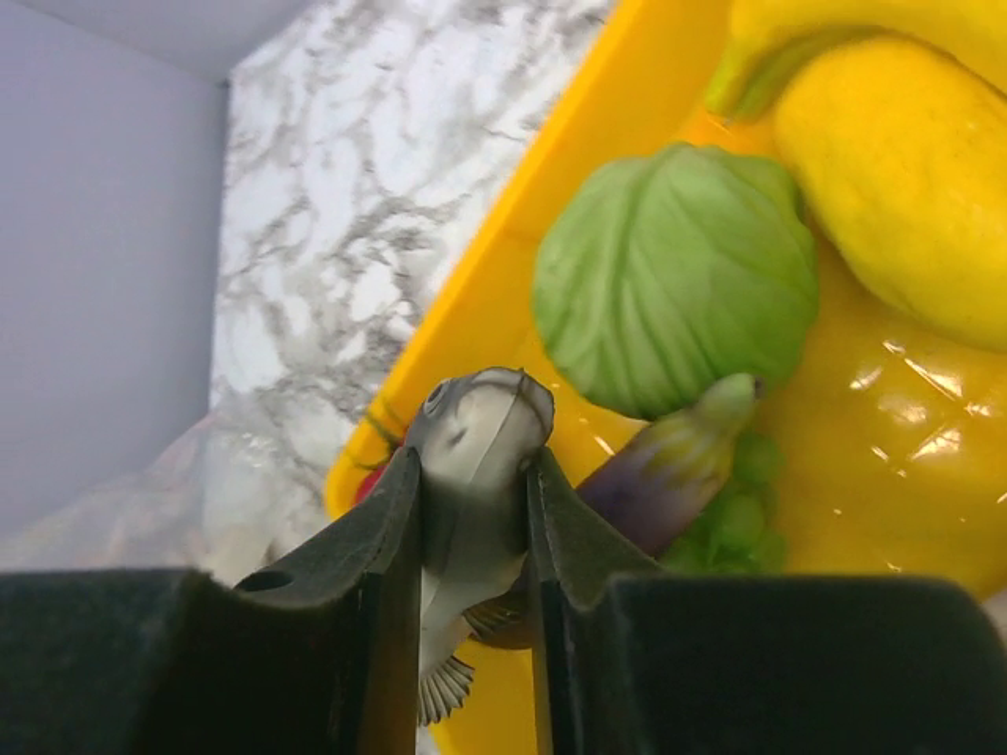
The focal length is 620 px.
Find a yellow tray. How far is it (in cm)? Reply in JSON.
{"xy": [631, 101], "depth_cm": 24.5}
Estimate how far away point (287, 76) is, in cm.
53.9
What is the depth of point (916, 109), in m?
0.167
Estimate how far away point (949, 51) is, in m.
0.161
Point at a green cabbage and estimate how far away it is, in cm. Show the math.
Position in the image: (677, 279)
Edge pixels: (535, 315), (812, 242)
Size in pixels = √((812 - 535)² + (315 - 242)²) = 286 px
Real size ≈ 9.2 cm
Depth = focal length × real size / size in pixels = 620 × 9.2 / 286 = 19.9 cm
